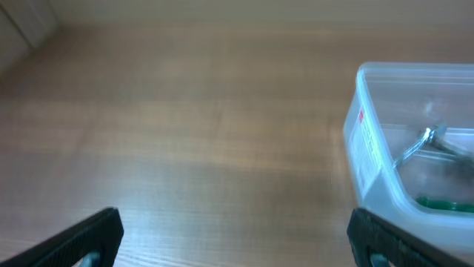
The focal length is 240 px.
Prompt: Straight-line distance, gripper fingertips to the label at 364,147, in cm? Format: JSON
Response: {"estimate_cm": 21.4}

